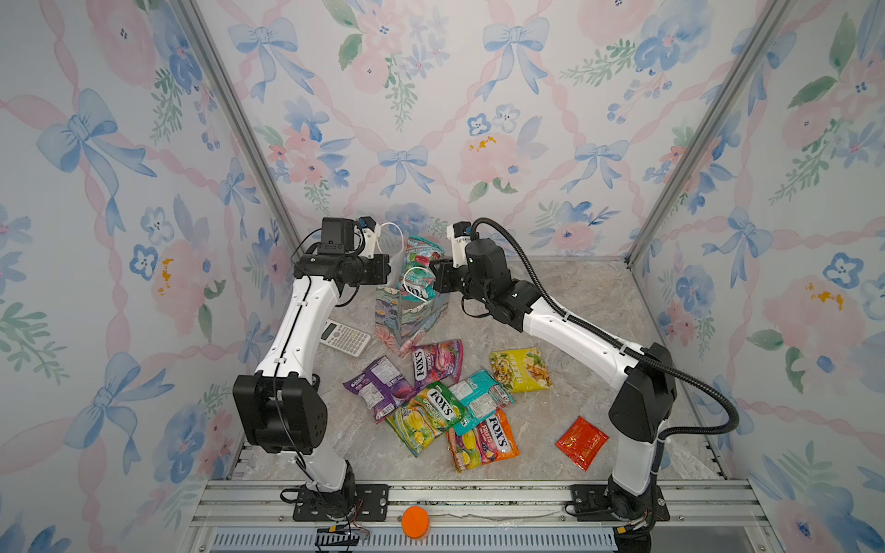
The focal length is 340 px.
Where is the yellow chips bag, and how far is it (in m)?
(522, 369), 0.941 m
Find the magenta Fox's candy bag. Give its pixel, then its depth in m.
(439, 361), 0.927 m
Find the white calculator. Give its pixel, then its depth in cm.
(339, 336), 100.8 cm
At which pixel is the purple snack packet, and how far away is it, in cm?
(382, 386), 89.1 cm
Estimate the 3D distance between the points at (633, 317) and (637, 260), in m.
0.273
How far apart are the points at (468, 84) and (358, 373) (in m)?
0.799
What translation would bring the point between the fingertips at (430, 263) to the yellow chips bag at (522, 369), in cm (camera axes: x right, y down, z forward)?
24.5, 27.7, 14.5
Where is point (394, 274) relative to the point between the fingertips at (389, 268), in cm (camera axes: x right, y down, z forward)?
0.7, 1.1, 3.7
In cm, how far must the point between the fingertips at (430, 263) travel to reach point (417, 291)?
7.5
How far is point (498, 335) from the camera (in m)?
1.037
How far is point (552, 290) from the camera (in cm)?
115.0
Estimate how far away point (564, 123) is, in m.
0.909
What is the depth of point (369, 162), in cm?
99.2
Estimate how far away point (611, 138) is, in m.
0.940
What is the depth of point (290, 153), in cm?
96.5
